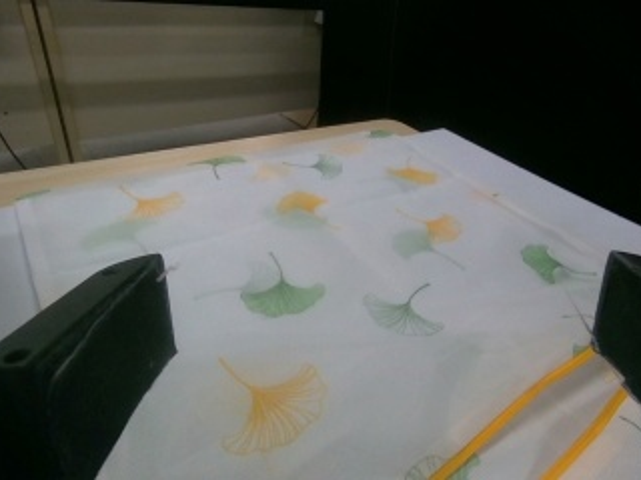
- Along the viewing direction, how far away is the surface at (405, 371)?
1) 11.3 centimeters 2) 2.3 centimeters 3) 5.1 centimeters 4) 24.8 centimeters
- 4) 24.8 centimeters
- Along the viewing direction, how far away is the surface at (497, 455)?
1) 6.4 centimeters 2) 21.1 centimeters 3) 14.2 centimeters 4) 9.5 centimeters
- 2) 21.1 centimeters
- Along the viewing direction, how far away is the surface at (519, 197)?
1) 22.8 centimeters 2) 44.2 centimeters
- 2) 44.2 centimeters
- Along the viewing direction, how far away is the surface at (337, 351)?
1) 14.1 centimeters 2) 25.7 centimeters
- 2) 25.7 centimeters
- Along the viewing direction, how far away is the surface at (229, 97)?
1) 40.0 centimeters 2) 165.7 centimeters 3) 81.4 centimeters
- 2) 165.7 centimeters
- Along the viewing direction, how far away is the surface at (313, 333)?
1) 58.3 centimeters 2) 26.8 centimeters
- 2) 26.8 centimeters
